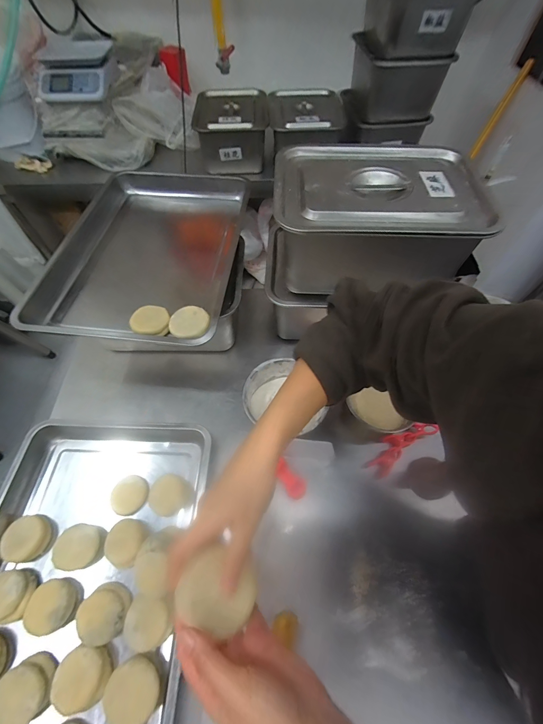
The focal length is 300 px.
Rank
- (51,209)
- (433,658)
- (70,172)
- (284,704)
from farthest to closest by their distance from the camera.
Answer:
(51,209), (70,172), (433,658), (284,704)

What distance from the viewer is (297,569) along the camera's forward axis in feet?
1.54

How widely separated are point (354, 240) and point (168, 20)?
1.54m

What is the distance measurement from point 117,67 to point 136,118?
0.22m

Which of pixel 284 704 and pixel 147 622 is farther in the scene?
pixel 147 622

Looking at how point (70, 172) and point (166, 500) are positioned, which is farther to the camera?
point (70, 172)

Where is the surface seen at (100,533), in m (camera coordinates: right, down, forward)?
(-0.287, 0.290, 0.493)

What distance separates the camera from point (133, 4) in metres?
1.20

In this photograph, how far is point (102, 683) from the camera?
15.43 inches

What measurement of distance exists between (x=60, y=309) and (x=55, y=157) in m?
0.97

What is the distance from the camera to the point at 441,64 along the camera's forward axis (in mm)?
963

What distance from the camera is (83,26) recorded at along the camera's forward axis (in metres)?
1.18

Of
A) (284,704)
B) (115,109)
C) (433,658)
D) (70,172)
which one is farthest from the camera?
(70,172)

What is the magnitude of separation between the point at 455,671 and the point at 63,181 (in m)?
1.71

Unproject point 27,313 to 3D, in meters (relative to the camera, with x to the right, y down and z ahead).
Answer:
(-0.413, -0.081, 0.500)

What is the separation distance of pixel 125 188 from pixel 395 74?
0.94m

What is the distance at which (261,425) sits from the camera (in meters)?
0.29

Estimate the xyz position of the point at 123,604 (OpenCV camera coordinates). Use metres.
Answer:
(-0.220, 0.361, 0.435)

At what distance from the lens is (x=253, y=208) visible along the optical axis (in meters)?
1.43

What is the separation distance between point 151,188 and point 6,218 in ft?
2.83

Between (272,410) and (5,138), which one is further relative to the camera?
(5,138)

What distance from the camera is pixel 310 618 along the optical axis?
0.44m

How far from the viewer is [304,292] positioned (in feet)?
1.92
